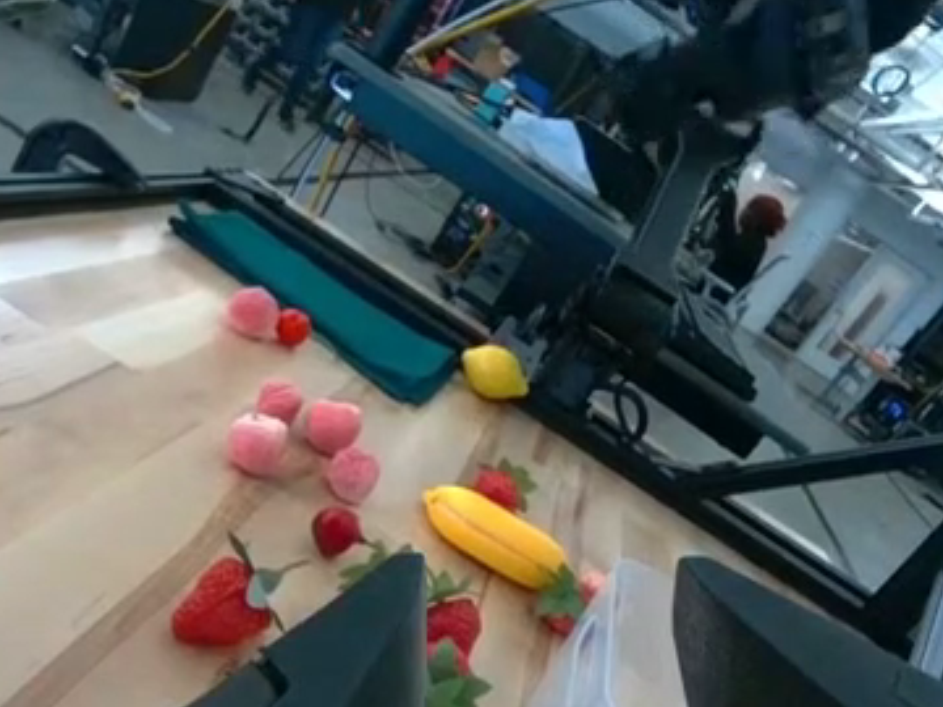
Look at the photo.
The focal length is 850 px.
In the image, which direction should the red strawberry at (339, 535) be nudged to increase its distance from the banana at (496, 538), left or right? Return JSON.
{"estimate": "left"}
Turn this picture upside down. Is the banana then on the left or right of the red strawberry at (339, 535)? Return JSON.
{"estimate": "left"}
